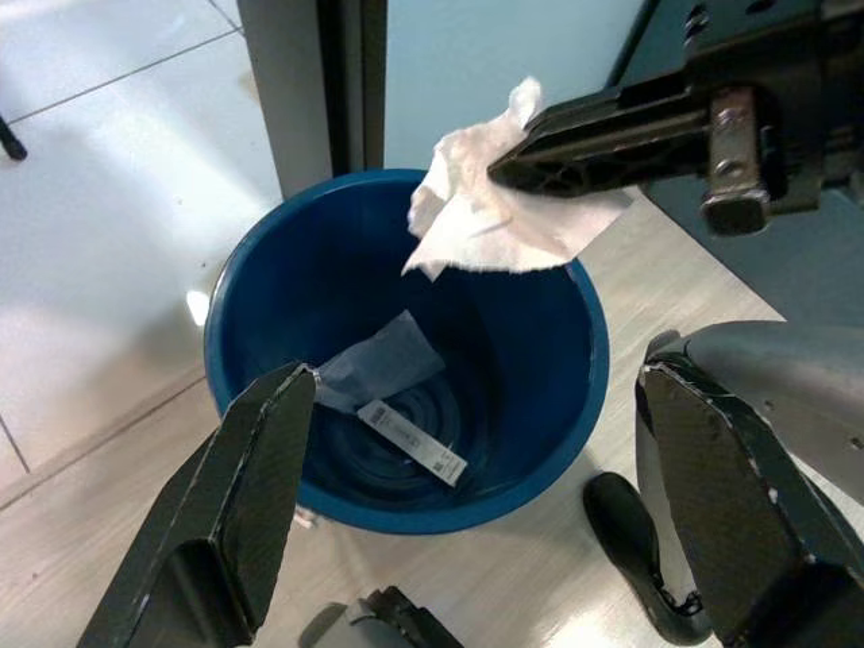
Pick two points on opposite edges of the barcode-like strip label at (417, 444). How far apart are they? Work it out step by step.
True size ≈ 12.9 cm
Edge pixels: (365, 405), (459, 475)
Size in the image = √((459 − 365)² + (475 − 405)²) = 117 px
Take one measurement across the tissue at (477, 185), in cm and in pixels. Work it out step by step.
True size ≈ 6.0 cm
Edge pixels: (441, 138), (542, 269)
Size in the image = √((542 − 441)² + (269 − 138)²) = 165 px
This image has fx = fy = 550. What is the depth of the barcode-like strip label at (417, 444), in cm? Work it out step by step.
Distance = focal length × true size ÷ size in the image = 550 × 12.9 ÷ 117 = 60.6 cm
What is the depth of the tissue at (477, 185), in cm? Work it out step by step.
Distance = focal length × true size ÷ size in the image = 550 × 6.0 ÷ 165 = 20.0 cm
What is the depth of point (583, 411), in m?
0.38
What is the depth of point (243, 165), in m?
0.79
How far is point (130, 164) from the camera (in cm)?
77.2
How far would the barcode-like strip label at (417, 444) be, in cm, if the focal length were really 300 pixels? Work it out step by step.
Distance = focal length × true size ÷ size in the image = 300 × 12.9 ÷ 117 = 33.1 cm
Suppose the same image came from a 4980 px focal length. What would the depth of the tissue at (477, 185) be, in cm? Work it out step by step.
Distance = focal length × true size ÷ size in the image = 4980 × 6.0 ÷ 165 = 181.1 cm
